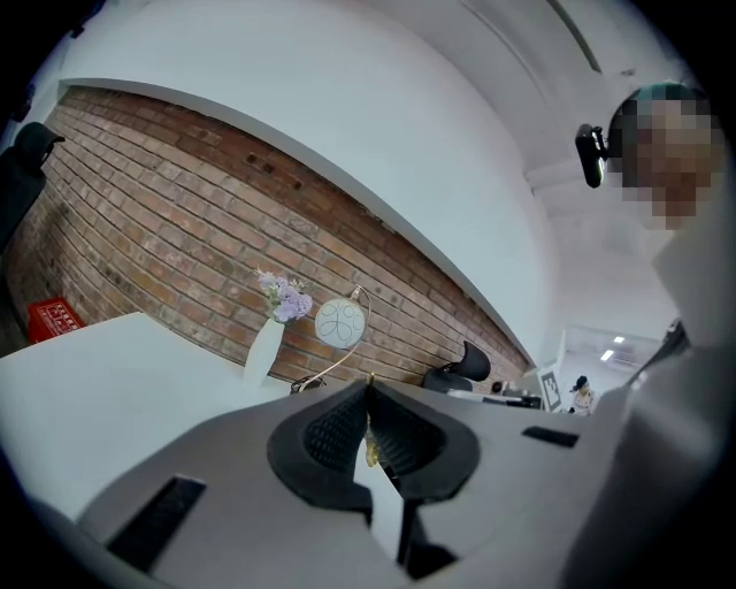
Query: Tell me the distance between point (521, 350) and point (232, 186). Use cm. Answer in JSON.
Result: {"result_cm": 236.8}
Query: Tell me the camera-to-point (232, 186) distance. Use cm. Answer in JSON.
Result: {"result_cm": 42.7}
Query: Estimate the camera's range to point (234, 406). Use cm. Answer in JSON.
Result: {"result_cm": 31.5}
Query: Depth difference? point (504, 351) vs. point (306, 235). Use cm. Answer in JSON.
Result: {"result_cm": 75.0}
